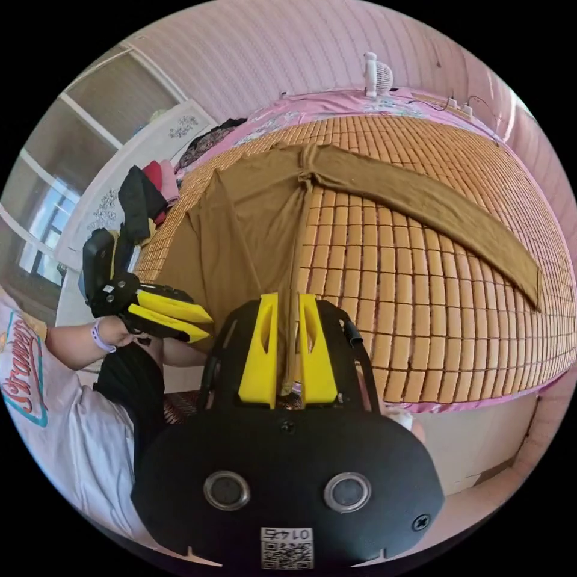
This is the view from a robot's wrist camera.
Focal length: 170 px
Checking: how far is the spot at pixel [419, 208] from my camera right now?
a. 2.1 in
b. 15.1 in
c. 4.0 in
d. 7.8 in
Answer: d. 7.8 in
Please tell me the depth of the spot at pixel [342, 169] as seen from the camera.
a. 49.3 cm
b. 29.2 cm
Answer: b. 29.2 cm
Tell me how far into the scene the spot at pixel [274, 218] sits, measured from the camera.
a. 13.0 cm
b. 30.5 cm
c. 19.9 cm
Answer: b. 30.5 cm
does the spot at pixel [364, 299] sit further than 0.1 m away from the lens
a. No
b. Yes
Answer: b. Yes
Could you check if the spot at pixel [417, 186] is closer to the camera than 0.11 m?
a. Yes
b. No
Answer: b. No
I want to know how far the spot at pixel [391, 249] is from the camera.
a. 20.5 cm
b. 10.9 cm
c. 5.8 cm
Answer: a. 20.5 cm
